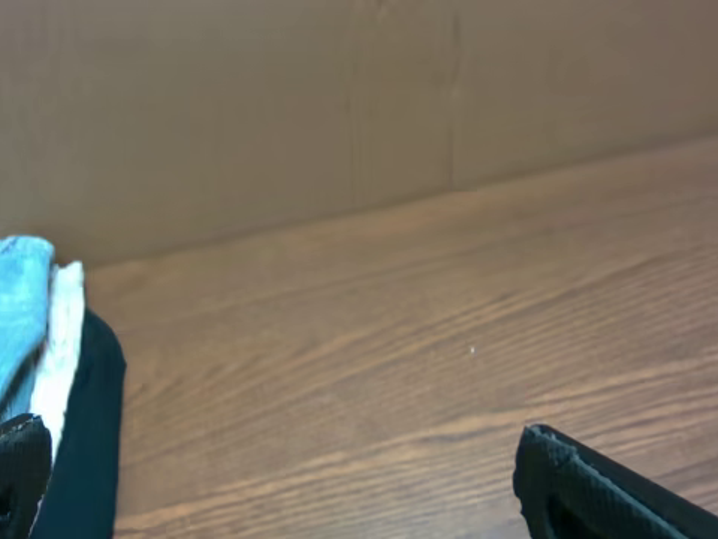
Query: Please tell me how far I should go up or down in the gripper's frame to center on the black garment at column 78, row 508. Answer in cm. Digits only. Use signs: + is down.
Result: 18.5
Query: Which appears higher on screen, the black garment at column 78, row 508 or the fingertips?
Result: the fingertips
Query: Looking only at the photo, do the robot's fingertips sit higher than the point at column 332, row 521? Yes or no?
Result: yes
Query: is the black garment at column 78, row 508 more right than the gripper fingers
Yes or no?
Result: no
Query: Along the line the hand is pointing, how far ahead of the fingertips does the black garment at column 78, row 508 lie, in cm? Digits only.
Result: 12.8
